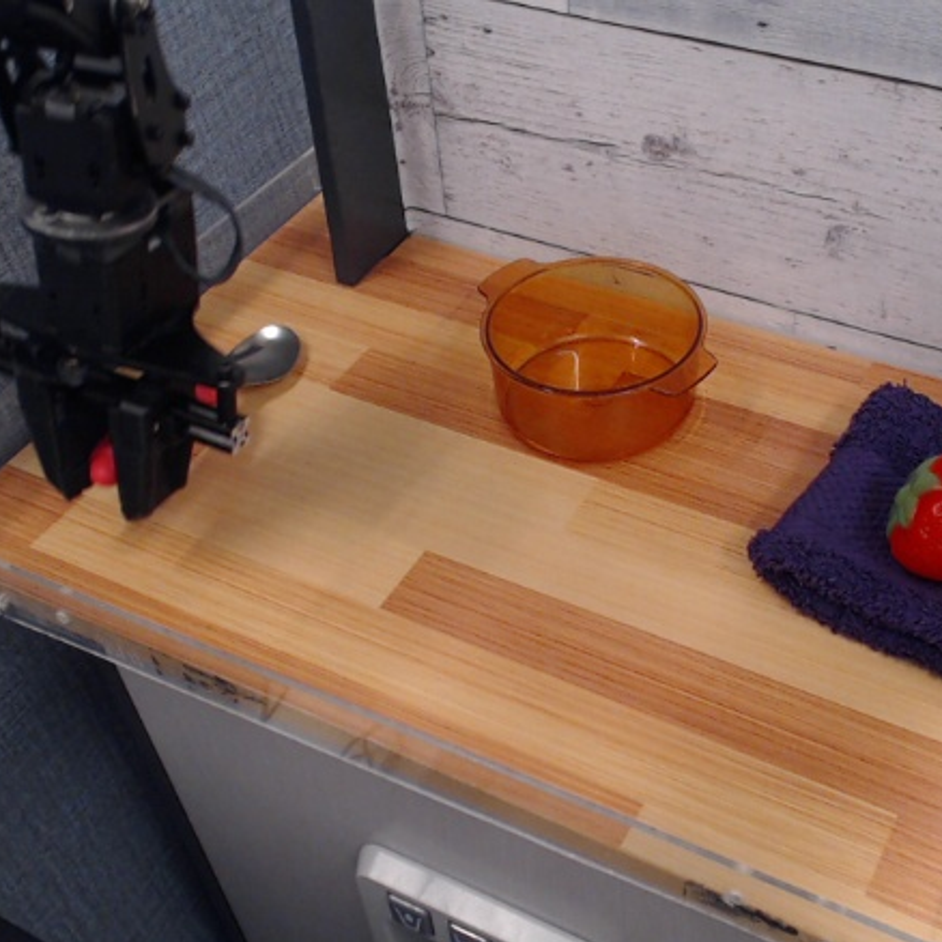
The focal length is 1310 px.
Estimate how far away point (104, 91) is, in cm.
38.5
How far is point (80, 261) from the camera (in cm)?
39.9
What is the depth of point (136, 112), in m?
0.373
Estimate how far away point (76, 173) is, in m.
0.382
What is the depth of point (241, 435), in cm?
43.5
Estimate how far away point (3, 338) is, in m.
0.448
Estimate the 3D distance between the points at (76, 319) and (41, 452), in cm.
6.1
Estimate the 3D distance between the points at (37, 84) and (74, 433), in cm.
12.2
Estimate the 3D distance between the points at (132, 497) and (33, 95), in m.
0.135
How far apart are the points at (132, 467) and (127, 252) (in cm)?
7.4
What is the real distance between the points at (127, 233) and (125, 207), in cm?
0.8
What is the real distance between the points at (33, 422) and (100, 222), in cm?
8.6
